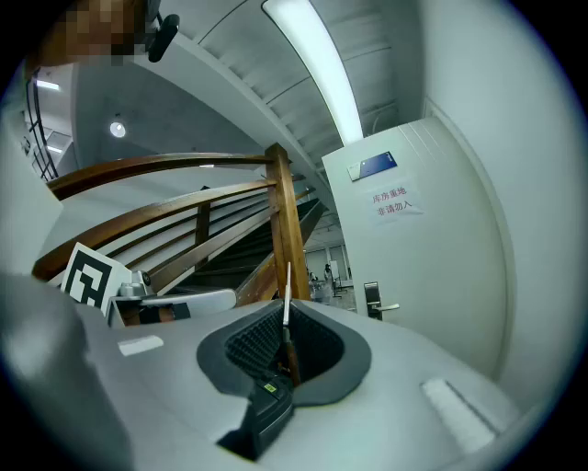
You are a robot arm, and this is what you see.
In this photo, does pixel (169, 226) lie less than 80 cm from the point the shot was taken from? No.
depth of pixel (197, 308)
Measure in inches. Looks like 4.2 in.
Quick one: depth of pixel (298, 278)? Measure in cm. 83.3 cm, roughly.
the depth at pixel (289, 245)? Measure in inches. The camera is 34.9 in from pixel (289, 245).
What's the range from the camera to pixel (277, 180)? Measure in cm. 102.9 cm.
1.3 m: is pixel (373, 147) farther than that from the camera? No.
